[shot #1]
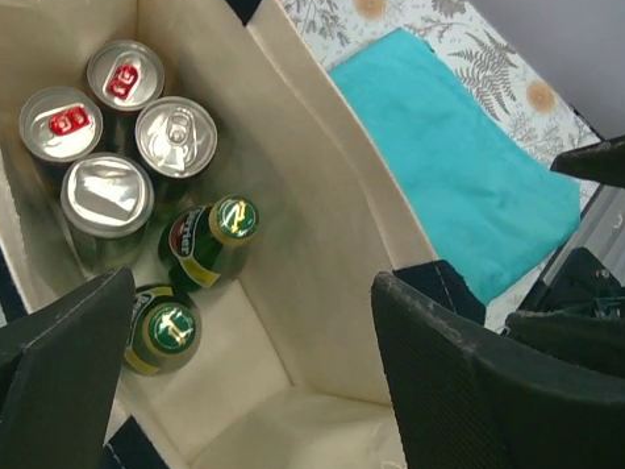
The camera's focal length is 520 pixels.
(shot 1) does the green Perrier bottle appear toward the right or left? Left
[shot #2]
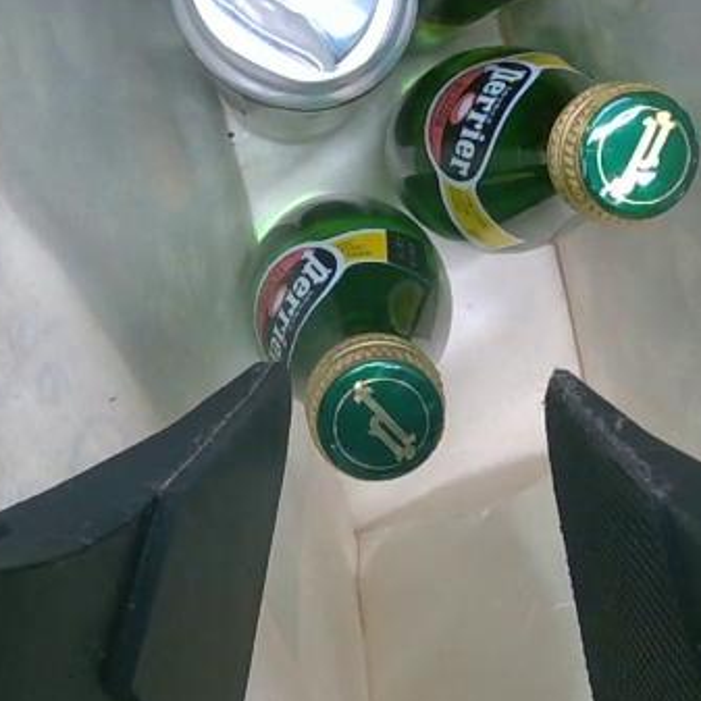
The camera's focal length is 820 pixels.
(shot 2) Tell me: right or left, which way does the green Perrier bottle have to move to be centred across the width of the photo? Left
